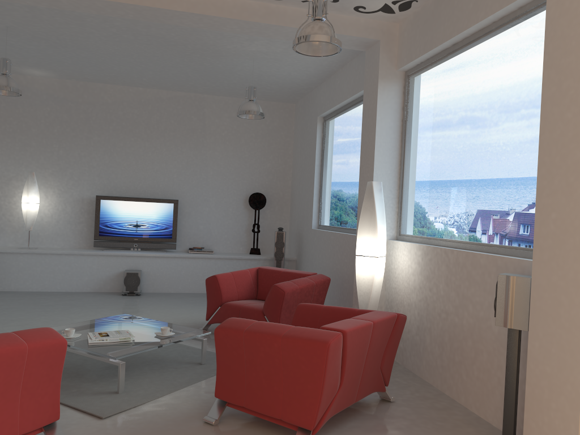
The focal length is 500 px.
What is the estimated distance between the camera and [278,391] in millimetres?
3145

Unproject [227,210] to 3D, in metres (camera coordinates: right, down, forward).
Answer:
(-1.15, -0.13, 9.23)

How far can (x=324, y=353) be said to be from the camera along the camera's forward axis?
2.91 meters

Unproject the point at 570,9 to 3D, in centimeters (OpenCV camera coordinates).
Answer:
(156, -115, 278)

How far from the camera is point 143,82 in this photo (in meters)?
8.46

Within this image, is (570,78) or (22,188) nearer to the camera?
(570,78)

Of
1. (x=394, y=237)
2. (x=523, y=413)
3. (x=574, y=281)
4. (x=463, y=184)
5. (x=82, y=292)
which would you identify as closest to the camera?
(x=574, y=281)

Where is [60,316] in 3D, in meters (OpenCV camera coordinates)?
(-2.85, 1.24, 6.25)

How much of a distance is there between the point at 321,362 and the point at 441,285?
178 centimetres

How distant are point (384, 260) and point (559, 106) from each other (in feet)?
7.94

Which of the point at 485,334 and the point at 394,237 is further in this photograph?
the point at 394,237

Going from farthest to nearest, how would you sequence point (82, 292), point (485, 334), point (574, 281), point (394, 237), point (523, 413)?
point (82, 292) > point (394, 237) > point (485, 334) > point (523, 413) > point (574, 281)

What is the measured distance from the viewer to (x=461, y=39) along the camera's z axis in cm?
434

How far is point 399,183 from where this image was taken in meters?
5.38

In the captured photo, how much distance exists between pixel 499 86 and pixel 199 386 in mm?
3331

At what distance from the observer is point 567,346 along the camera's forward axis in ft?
8.84

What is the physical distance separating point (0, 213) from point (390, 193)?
6571 millimetres

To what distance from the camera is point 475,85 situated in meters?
4.17

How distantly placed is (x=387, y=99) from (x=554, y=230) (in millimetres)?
2863

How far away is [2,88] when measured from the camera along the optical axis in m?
5.88

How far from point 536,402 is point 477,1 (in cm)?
298

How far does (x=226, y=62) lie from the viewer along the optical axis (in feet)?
23.1

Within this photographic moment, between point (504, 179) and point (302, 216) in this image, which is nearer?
point (504, 179)
